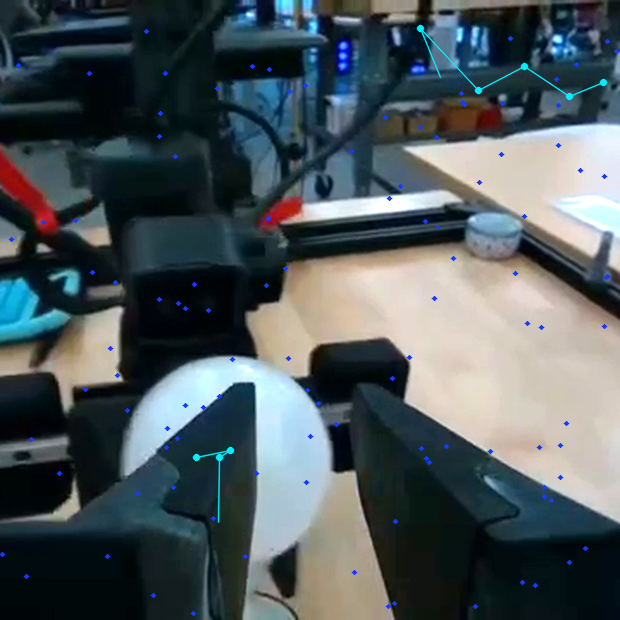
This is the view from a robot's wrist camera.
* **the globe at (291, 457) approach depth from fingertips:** 25 mm
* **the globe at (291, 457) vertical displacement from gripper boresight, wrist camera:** 28 mm down
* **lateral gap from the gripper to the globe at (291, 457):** 2 mm to the left
